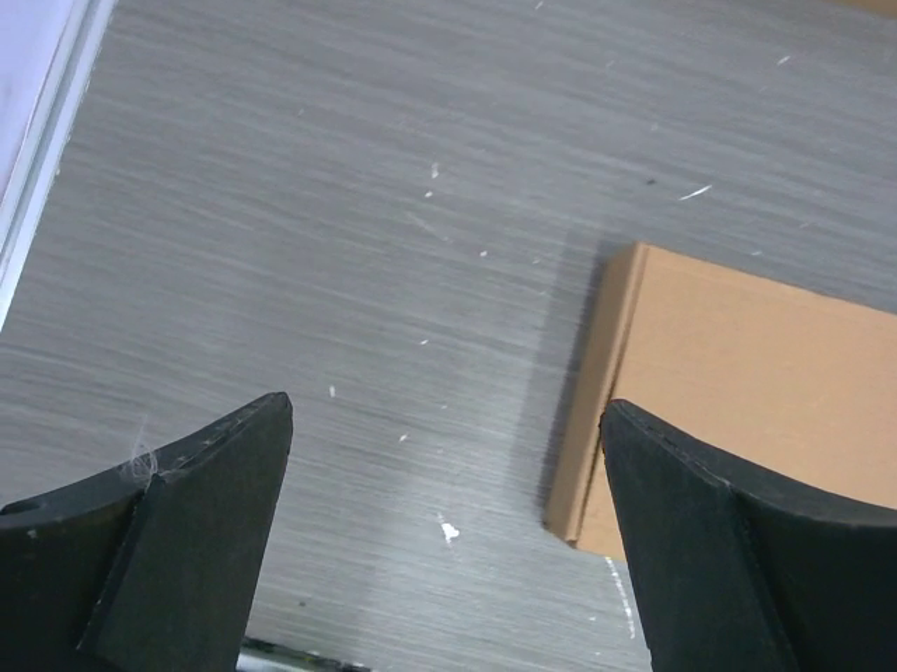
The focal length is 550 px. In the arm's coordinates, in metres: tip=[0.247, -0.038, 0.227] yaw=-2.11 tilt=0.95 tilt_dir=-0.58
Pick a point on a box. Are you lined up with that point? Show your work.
Box: pixel (777, 371)
Going straight down, the gripper lands at: (426, 387)
Error right in the image ~ 0.205 m
Error up in the image ~ 0.011 m
Image right, in the arm's axes = (cos(yaw), sin(yaw)) = (cos(-2.11), sin(-2.11)) = (-0.513, -0.858)
Image up, in the arm's axes = (-sin(yaw), cos(yaw)) = (0.858, -0.513)
Move = error right * image right + error up * image up = 0.205 * (-0.513, -0.858) + 0.011 * (0.858, -0.513) = (-0.096, -0.182) m
Goal = tip + move = (0.247, -0.038) + (-0.096, -0.182) = (0.151, -0.220) m
Length of the move = sqrt((-0.096)**2 + (-0.182)**2) = 0.206 m
Lined up (within 0.02 m)? 0.206 >= 0.02, so no
